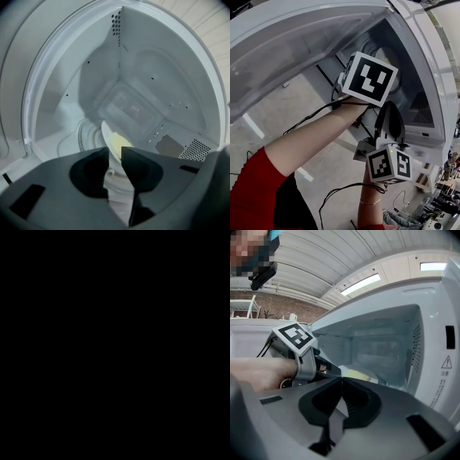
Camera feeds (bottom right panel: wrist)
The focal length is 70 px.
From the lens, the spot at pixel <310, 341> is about 0.123 m away.
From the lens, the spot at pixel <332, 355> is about 0.333 m away.
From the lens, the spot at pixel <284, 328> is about 0.092 m away.
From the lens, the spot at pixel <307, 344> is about 0.113 m away.
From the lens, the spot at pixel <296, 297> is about 1.515 m away.
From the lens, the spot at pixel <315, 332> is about 0.221 m away.
